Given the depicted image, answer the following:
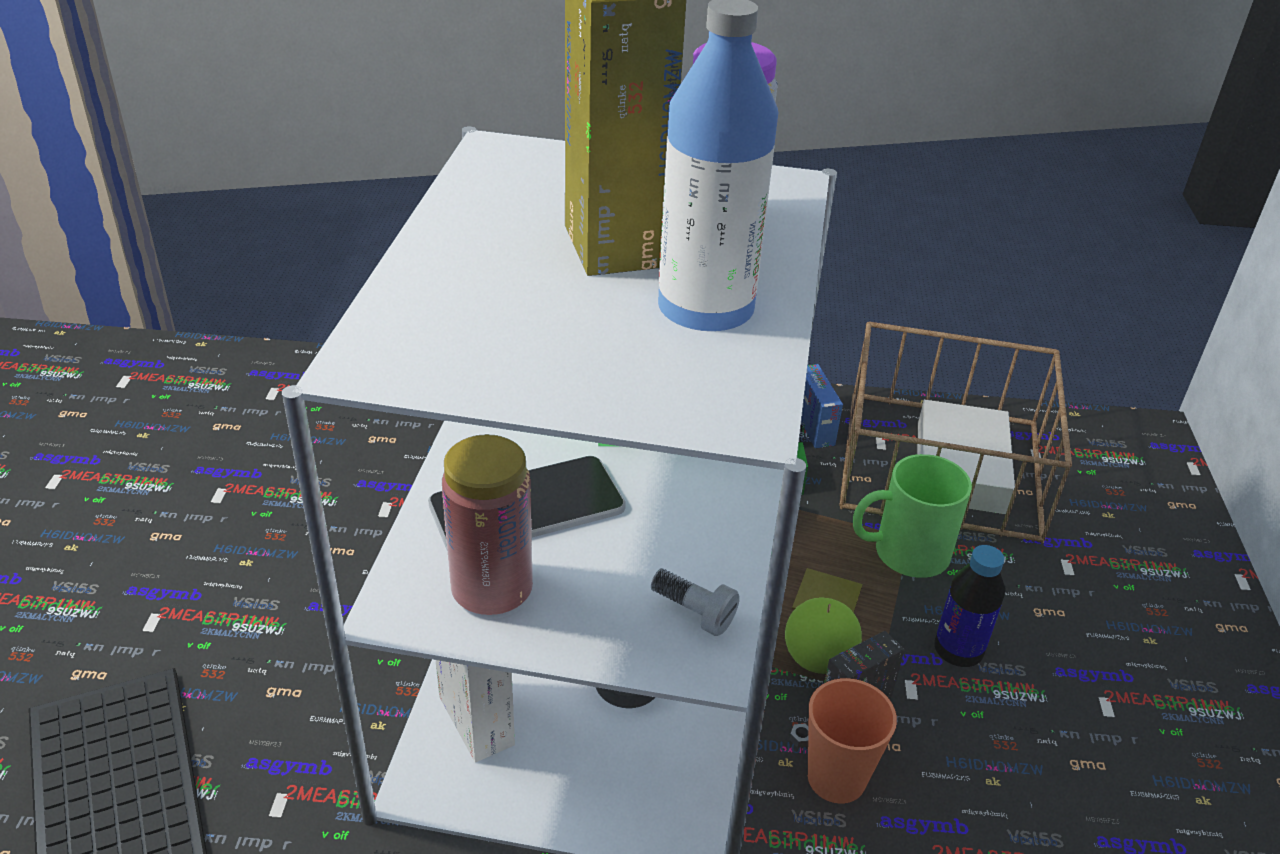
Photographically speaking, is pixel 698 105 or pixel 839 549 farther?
pixel 839 549

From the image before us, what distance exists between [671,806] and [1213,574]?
2.249ft

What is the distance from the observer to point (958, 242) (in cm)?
343.4

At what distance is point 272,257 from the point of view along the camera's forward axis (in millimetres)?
3219

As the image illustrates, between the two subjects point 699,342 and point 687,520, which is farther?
point 687,520

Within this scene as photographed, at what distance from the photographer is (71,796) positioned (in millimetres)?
1027

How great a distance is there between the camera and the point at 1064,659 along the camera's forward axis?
121.4 centimetres

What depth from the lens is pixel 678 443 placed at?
0.719 m

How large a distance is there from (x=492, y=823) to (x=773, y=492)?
0.379 meters

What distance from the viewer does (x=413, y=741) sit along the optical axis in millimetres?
1098

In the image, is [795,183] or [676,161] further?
[795,183]

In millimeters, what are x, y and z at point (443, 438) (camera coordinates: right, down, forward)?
(-178, 10, 1075)

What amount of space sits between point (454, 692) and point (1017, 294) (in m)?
2.537

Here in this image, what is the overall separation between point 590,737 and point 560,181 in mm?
511

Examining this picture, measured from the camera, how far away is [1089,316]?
315.6 centimetres

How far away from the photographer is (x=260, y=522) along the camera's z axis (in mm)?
1321

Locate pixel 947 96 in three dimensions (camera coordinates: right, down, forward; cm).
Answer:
(100.0, -107.4, 385.7)
